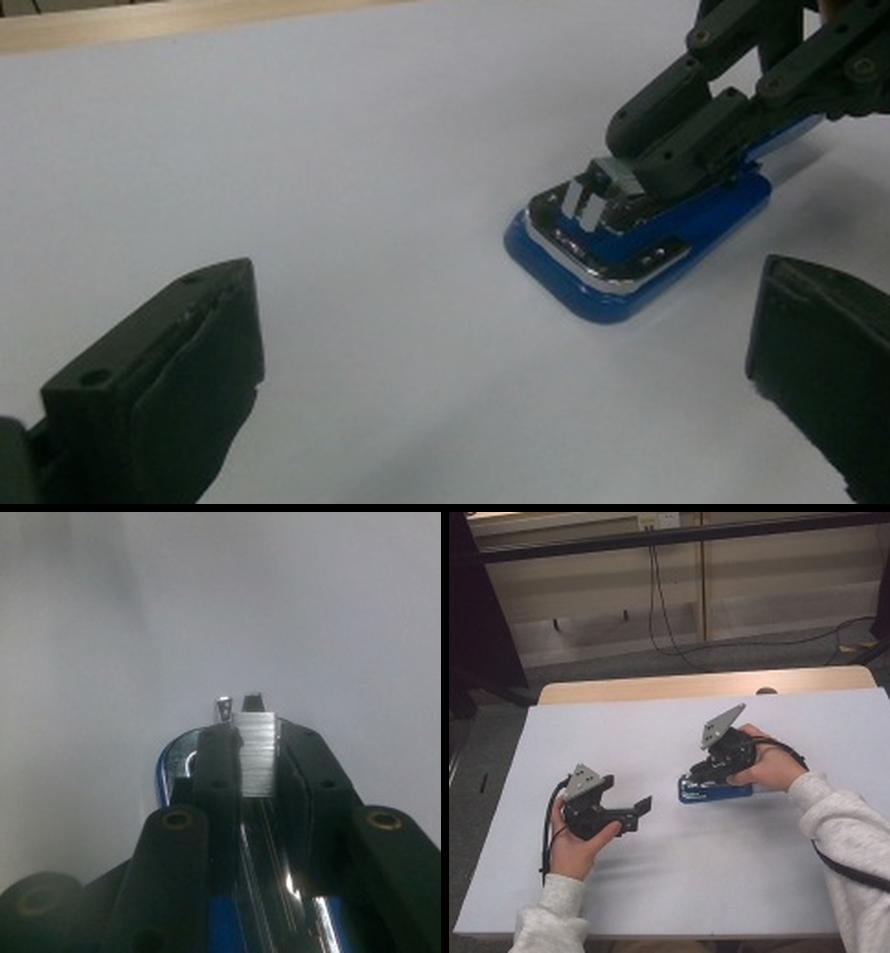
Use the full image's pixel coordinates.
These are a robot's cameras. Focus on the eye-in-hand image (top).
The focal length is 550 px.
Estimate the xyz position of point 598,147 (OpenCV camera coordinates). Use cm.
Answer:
(7.9, -5.4, 28.3)

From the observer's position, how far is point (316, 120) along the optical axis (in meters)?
0.267

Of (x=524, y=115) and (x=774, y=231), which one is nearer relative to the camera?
(x=774, y=231)

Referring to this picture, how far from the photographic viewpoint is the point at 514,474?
154 mm

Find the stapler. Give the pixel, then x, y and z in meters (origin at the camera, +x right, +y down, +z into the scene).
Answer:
[638, 241], at (0.071, -0.004, 0.202)

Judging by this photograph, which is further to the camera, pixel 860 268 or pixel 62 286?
pixel 860 268

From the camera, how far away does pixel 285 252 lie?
20.3 cm

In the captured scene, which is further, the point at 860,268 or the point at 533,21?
the point at 533,21

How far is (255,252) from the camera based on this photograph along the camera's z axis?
7.92 inches

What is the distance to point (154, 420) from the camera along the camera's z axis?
6.2 cm

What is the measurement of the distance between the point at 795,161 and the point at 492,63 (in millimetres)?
179

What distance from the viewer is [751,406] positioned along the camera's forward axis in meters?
0.179

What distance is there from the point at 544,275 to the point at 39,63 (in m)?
0.269

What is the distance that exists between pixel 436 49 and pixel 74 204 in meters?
0.216

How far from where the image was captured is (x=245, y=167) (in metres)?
0.235

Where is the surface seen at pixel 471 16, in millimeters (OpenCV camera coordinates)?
(19, -164, 382)

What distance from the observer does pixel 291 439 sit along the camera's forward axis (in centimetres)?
15.4

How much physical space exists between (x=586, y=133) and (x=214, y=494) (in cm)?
23.5
